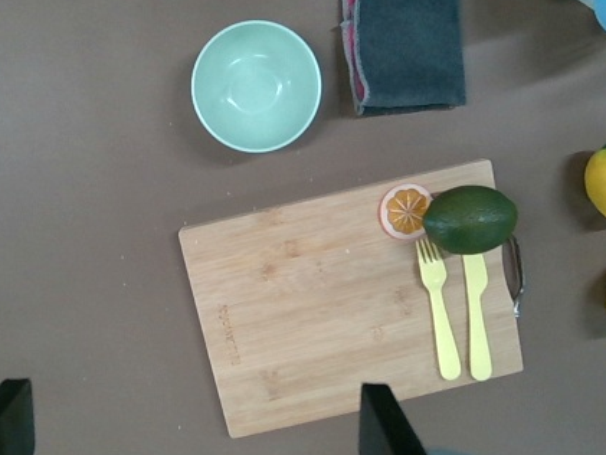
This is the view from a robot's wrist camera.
* **required jaw opening for the avocado:** 3.2 inches
* **the avocado located at (469, 219) to the wooden cutting board located at (313, 300) straight line:** 6.9 inches
